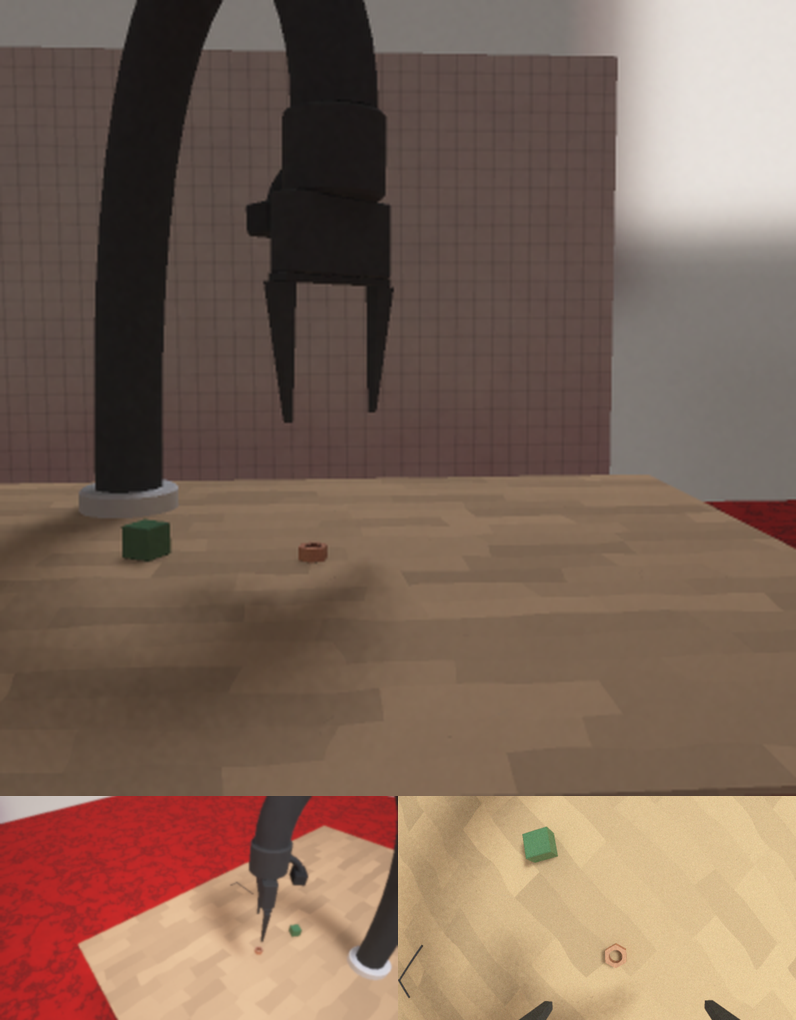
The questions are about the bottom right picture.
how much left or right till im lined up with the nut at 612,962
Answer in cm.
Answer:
left by 1.5cm
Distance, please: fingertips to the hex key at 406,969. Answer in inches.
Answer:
12.3in
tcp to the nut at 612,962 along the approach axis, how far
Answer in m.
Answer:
0.096m
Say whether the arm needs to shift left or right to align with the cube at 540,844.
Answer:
left
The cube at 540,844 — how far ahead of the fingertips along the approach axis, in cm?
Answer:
8.3cm
